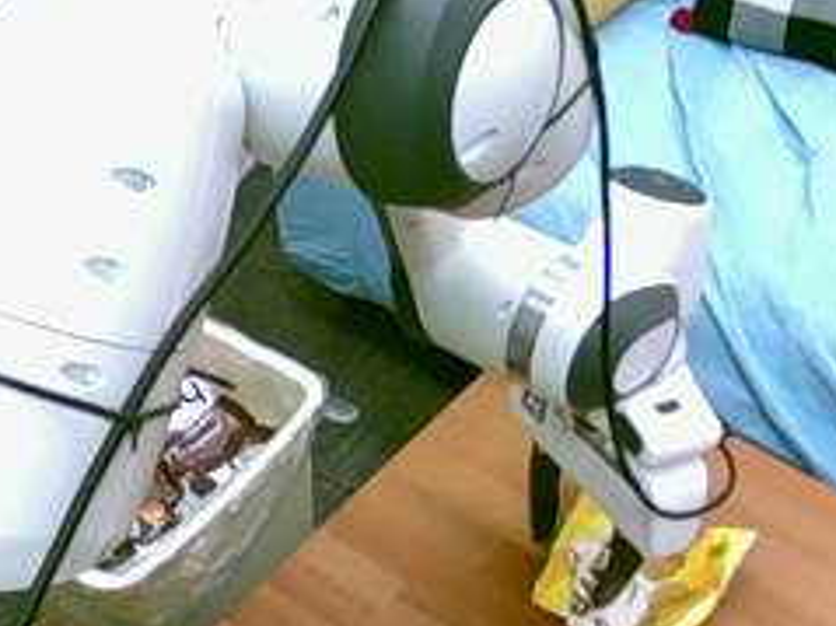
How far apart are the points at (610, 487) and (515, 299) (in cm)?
20.6
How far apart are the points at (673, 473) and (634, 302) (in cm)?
15.5
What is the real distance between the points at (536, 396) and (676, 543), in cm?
17.0
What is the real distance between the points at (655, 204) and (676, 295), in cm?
5.9
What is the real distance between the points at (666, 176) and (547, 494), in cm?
29.9
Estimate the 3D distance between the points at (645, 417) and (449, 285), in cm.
17.1
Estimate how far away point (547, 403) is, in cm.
105.4
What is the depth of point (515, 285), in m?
0.856
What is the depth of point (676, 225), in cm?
87.6
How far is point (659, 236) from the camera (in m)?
0.870
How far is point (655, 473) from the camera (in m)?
0.935
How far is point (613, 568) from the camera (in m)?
1.028
